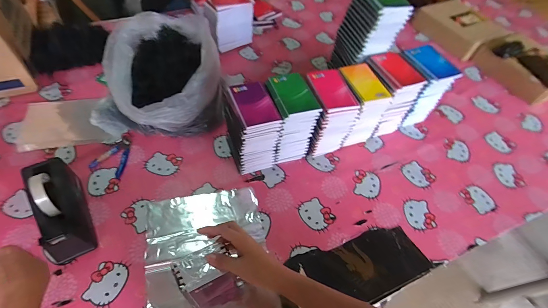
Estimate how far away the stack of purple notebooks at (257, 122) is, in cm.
65.7
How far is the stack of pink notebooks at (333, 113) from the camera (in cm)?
70.0
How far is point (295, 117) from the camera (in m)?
0.635
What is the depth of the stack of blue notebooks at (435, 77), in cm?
76.9
